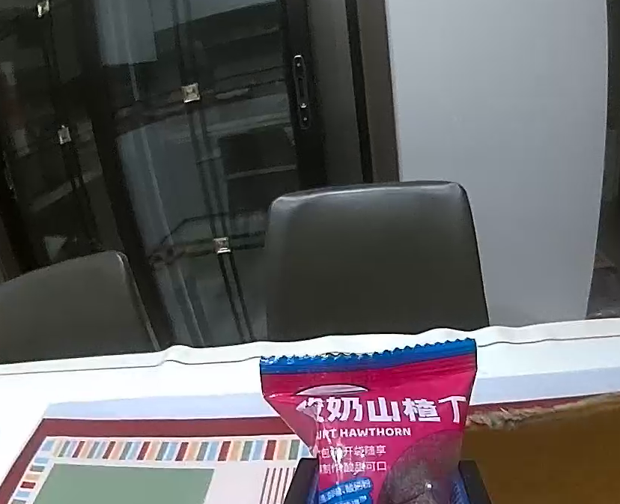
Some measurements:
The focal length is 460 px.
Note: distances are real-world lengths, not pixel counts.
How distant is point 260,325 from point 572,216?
approx. 109.4 centimetres
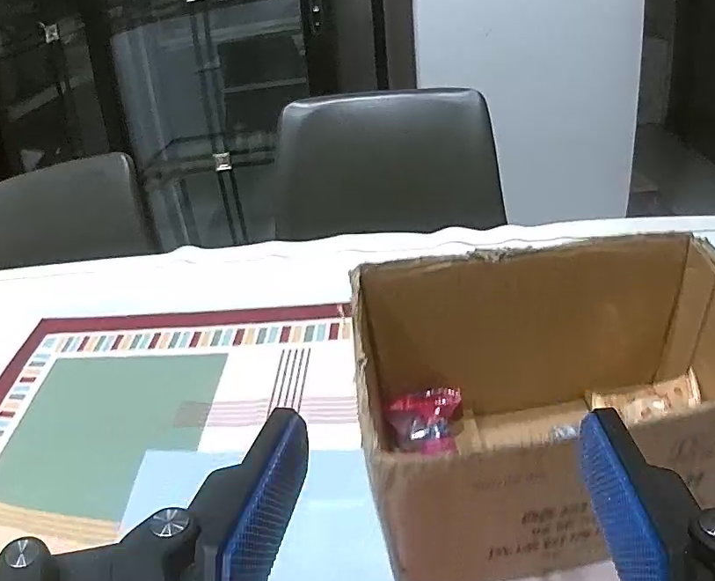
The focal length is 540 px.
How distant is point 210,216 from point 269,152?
approx. 30.3 centimetres
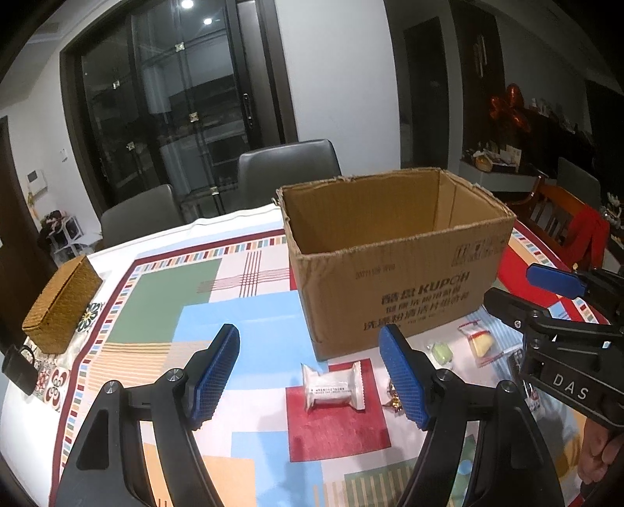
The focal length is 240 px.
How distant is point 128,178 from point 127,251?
approx. 117.9 centimetres
